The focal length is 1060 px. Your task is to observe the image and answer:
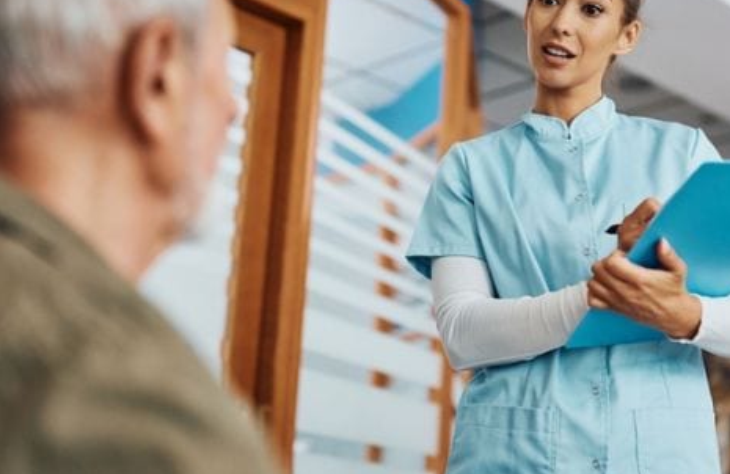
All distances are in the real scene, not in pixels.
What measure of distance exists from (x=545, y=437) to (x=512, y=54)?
457cm

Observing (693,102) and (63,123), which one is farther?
(693,102)

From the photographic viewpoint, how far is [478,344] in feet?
4.22

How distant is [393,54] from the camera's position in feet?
16.1

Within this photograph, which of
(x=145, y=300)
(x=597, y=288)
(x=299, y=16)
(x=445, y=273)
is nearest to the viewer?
(x=145, y=300)

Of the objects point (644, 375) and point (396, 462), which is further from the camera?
point (396, 462)

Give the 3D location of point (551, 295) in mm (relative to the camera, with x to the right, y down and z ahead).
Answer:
(219, 69, 1229)

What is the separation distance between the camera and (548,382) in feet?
4.22

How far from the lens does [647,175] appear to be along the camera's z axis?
1.37 meters

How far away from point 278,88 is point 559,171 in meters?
2.13

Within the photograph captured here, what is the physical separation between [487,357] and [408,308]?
265 cm

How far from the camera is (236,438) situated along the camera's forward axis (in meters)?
0.46

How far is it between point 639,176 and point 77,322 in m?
1.04

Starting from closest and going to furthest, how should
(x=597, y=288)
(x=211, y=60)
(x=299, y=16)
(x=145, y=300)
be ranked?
(x=145, y=300) < (x=211, y=60) < (x=597, y=288) < (x=299, y=16)

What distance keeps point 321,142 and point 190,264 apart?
0.74 meters

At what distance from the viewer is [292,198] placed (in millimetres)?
3315

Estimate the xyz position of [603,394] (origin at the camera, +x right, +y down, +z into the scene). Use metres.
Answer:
(0.29, 0.19, 1.26)

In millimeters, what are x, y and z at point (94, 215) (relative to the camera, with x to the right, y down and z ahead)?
(-139, -11, 554)

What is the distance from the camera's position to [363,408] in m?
3.55

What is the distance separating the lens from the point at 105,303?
481 millimetres

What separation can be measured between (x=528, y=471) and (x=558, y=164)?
16.3 inches

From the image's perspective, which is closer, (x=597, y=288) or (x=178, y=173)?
(x=178, y=173)

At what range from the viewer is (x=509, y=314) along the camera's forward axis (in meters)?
1.25
